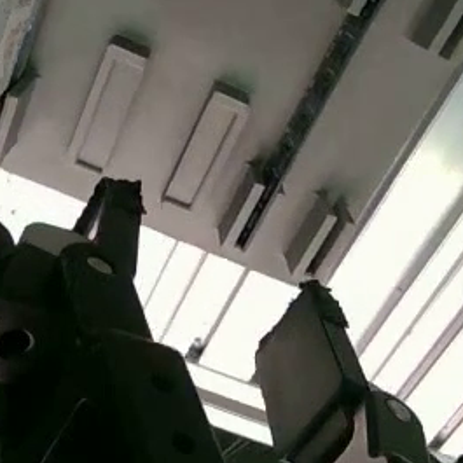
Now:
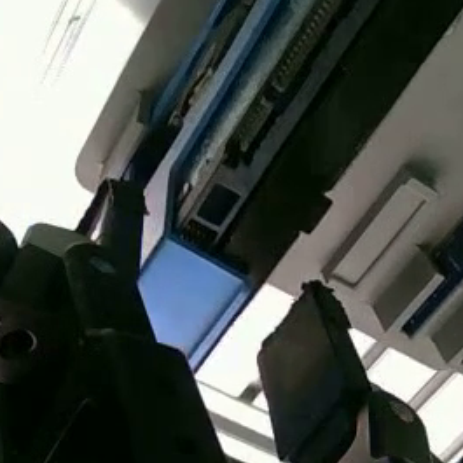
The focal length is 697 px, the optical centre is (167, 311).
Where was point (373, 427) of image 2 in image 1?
on the gripper
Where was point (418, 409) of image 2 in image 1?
hidden
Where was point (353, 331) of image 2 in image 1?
[215, 251]
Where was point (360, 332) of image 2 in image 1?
[222, 252]
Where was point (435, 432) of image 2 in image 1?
hidden
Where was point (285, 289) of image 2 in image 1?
hidden
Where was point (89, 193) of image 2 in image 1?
out of view
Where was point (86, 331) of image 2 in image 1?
on the gripper
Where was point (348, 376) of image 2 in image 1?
on the gripper
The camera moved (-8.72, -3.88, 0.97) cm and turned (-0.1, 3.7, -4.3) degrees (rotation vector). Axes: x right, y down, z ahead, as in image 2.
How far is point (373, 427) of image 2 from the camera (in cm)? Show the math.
Match in image 1: it moves with the camera, so can't triangulate
Estimated depth ≈ 11.3 cm
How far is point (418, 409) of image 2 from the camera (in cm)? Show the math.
Match in image 1: hidden, so can't triangulate
Estimated depth ≈ 36.4 cm
